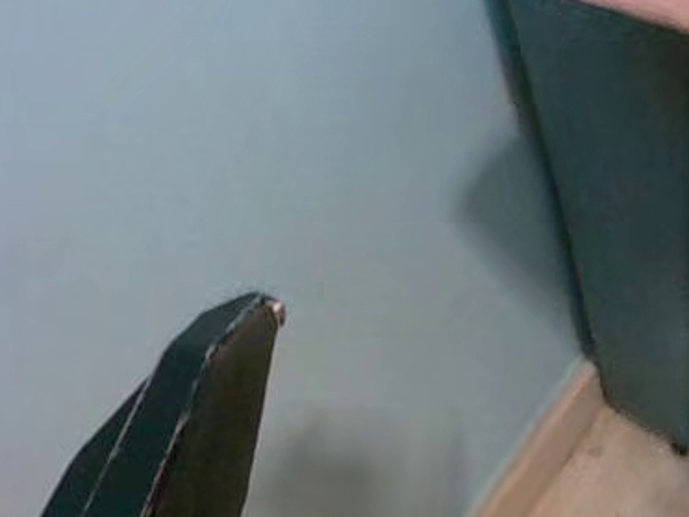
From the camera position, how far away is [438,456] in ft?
1.844

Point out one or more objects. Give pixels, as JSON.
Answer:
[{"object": "blue wall", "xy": [128, 28]}]

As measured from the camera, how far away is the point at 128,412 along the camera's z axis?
85 mm

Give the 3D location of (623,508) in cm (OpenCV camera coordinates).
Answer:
(27.0, 24.3, 72.1)

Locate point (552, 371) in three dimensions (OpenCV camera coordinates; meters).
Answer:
(0.180, 0.097, 0.640)

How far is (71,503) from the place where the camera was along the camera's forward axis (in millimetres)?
77

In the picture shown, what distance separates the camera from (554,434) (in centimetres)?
65.8

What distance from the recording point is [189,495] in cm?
8.2

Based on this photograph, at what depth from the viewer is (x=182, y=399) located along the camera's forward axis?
0.085 m

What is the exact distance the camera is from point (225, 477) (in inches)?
3.58

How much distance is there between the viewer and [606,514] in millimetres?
700
